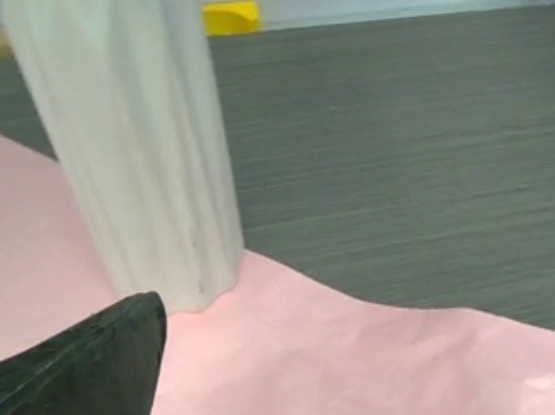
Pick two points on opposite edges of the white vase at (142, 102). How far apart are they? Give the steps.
Actual span ≈ 7.6 cm
Endpoints: (44, 128), (216, 84)
Span in pixels = √((216 − 44)² + (128 − 84)²) = 178 px
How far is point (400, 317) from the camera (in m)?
0.419
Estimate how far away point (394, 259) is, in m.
0.459
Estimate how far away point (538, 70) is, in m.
0.579
